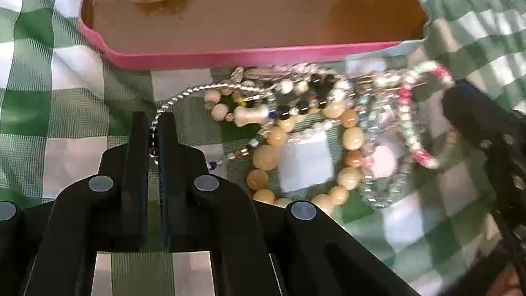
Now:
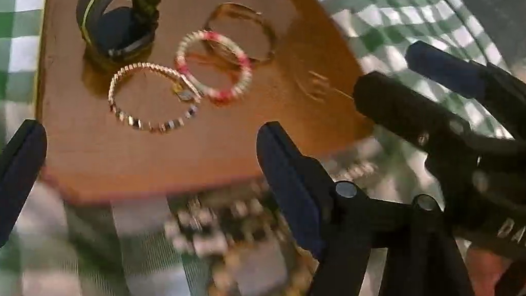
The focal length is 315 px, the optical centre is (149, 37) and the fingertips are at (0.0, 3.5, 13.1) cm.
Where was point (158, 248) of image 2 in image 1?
[196, 118]
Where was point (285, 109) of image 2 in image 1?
[330, 0]
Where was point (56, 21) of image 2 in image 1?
out of view
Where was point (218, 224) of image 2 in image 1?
[262, 96]
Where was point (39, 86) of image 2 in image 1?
out of view
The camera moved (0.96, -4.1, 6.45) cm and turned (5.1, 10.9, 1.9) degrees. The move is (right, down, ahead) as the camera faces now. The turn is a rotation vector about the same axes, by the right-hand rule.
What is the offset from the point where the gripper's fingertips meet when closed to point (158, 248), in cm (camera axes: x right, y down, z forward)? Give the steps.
In image 1: (196, 118)
Lens distortion: too large to triangulate
Depth: about 10.3 cm
Right of the camera: about 0.4 cm
Down from the camera: about 8.3 cm
From the fingertips = (right, down, depth) - fingertips = (0.4, 8.3, 10.3) - (0.0, 3.5, 13.1) = (0.4, 4.8, -2.8) cm
Between the fingers? no
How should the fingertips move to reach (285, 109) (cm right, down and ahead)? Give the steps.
In image 1: (330, 0)
Lens distortion: too large to triangulate
Depth: about 15.1 cm
Right of the camera: about 7.1 cm
Down from the camera: about 3.8 cm
From the fingertips = (right, down, depth) - fingertips = (7.1, 3.8, 15.1) - (0.0, 3.5, 13.1) = (7.1, 0.3, 2.0) cm
Between the fingers? no
